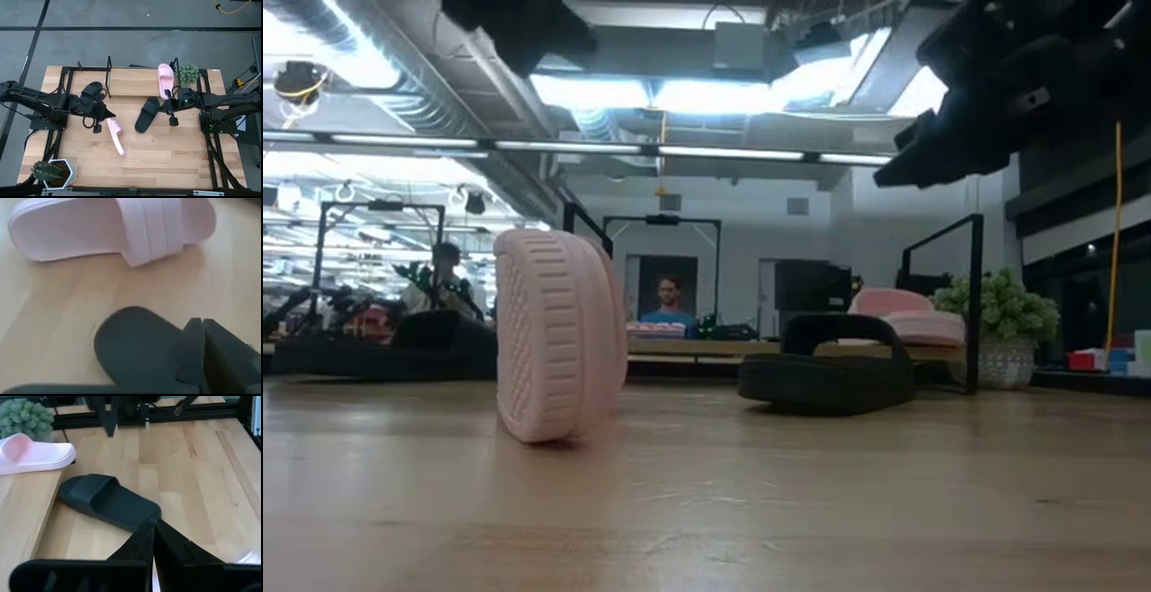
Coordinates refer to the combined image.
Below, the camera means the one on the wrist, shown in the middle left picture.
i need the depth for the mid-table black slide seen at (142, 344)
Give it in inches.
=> around 9.9 inches
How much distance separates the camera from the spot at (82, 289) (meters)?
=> around 0.331 meters
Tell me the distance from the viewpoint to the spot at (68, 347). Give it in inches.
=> around 11.2 inches
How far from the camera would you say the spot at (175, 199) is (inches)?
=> around 11.8 inches
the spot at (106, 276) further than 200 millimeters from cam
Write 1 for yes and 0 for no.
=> 1
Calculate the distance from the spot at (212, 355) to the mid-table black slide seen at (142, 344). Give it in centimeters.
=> around 17.0 centimeters
